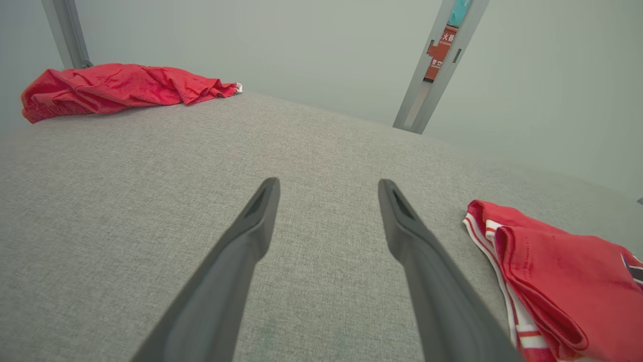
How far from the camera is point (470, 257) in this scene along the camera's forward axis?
227 millimetres

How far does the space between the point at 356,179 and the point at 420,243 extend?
213 mm

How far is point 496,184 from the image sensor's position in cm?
34.3

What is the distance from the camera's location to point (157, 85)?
0.349 m

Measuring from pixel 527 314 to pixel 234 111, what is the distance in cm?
40.0

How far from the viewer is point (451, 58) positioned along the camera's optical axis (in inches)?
24.84

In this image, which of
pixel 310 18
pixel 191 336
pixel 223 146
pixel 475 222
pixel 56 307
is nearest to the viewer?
pixel 191 336

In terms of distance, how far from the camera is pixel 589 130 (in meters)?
0.697

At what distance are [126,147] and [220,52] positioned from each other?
1.737 feet

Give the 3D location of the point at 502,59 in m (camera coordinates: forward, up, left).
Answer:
(0.616, 0.294, -0.469)

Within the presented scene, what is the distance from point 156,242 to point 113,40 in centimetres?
81.5

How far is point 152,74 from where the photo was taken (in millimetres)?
344

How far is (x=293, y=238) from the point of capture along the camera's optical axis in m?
0.208

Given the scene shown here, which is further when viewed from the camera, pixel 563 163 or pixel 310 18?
pixel 563 163

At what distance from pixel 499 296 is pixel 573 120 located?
2.650 feet

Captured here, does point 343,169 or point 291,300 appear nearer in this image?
point 291,300

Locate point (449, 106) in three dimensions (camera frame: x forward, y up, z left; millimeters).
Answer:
(703, 193, -372)

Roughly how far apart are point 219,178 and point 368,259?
0.528 feet

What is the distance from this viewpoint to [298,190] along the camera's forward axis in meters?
0.252

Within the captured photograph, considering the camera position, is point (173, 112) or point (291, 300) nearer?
point (291, 300)

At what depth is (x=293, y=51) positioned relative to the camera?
2.172 ft

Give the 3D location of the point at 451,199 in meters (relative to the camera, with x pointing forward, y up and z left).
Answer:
(0.290, -0.032, -0.157)

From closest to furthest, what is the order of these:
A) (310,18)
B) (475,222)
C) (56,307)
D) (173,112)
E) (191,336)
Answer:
(191,336) < (56,307) < (475,222) < (173,112) < (310,18)
